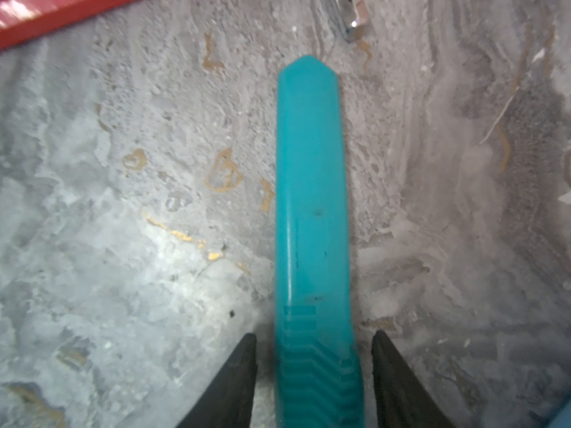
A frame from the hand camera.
* **lateral gap to the teal handle located at (x=319, y=369):** 4 millimeters to the right
